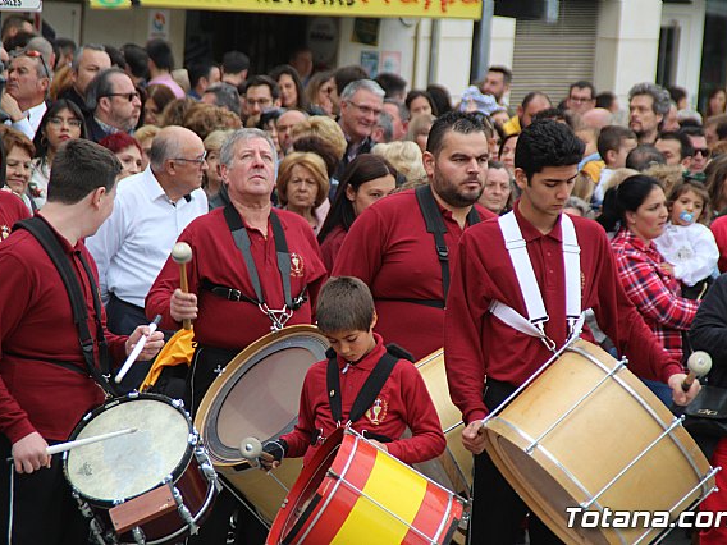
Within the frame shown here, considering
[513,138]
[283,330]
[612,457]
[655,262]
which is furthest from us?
[513,138]

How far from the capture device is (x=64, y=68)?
20.6 metres

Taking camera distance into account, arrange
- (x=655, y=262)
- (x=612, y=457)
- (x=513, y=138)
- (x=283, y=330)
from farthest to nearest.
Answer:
(x=513, y=138) → (x=655, y=262) → (x=283, y=330) → (x=612, y=457)

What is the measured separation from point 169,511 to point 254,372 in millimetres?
1637

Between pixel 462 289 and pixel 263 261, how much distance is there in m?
1.60

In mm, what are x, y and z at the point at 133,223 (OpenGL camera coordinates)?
(-1205, 259, -12746)

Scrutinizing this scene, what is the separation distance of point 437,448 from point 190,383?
202 centimetres

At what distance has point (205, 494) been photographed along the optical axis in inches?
363

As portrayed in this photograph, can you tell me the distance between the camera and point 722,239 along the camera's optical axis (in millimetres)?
13998

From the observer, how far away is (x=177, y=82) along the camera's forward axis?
78.7ft

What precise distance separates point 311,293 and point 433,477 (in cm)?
152

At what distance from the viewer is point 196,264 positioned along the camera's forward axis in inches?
429

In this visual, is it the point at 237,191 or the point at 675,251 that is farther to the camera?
the point at 675,251

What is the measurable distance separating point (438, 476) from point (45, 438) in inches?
69.8

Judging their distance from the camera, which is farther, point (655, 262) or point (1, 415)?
point (655, 262)

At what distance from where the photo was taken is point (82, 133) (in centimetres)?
1585

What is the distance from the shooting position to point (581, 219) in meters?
9.84

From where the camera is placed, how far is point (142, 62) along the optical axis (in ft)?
75.6

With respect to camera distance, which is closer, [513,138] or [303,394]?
[303,394]

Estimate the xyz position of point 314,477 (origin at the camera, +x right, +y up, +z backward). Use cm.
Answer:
(-18, -77, -908)

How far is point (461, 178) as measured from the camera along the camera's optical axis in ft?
35.9

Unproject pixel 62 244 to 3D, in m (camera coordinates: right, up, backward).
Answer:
(-1.15, 0.11, -9.27)

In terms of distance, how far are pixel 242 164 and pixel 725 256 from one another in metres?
3.83
